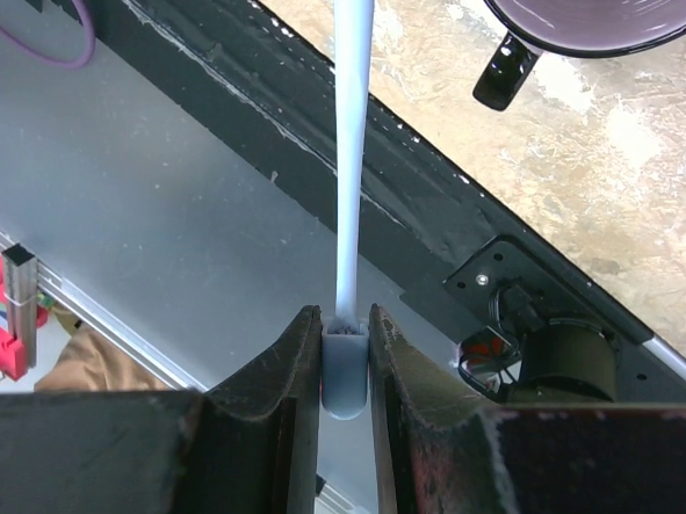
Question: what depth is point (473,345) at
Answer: 381 mm

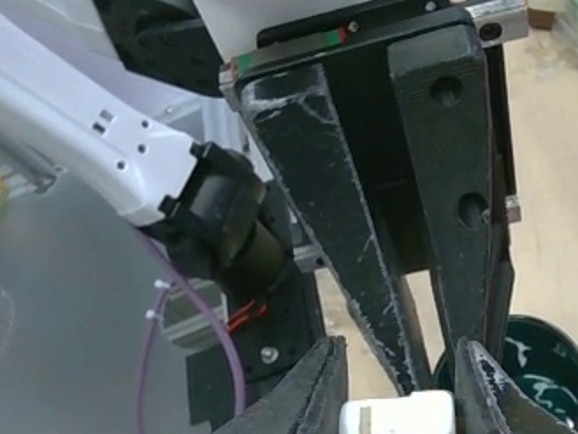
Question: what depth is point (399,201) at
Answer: 198 mm

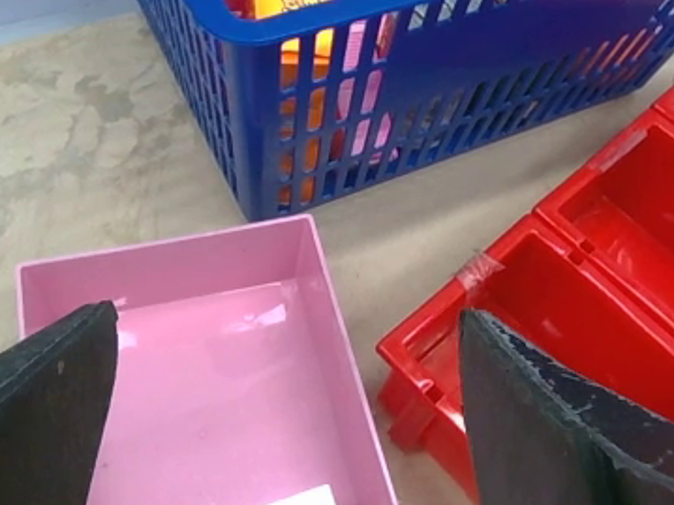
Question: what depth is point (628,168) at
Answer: 468 mm

